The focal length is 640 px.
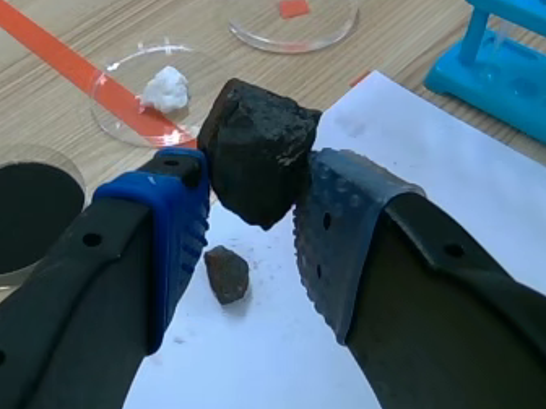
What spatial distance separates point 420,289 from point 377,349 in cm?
2.2

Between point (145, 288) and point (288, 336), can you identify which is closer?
point (145, 288)

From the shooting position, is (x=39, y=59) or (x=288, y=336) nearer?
(x=288, y=336)

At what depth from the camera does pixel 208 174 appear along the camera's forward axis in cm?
14.8

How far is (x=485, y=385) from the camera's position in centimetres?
9.4

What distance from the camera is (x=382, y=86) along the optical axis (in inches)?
15.79

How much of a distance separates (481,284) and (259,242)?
237 mm

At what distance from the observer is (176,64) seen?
1.358 feet

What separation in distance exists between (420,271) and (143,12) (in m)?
0.39

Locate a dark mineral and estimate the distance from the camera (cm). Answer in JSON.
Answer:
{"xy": [257, 148], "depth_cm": 14.1}

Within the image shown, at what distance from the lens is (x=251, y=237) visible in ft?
1.09

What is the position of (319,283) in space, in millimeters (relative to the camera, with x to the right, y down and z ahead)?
(10, 17, 144)

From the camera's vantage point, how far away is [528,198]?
1.156 feet

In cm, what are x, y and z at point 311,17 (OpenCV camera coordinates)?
(2.6, -13.0, 44.4)

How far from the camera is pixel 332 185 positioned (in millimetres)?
132

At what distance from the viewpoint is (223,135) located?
0.14 meters

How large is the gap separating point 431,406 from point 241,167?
0.06 m

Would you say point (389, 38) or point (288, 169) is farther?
point (389, 38)
